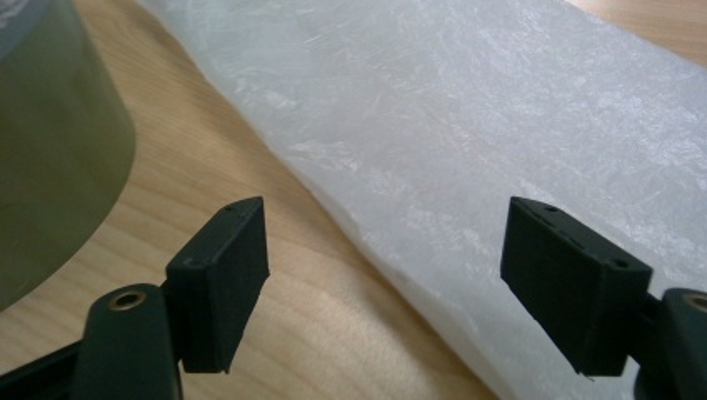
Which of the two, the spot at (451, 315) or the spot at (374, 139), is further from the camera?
The spot at (374, 139) lies farther out.
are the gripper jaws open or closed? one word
open
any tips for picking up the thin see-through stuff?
pinch it gently by the edge so it doesn't slip or tear.
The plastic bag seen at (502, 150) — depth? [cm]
About 17.7 centimeters from the camera.
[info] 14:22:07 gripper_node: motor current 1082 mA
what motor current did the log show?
1082 mA
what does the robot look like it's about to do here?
maybe grab the plastic sheet
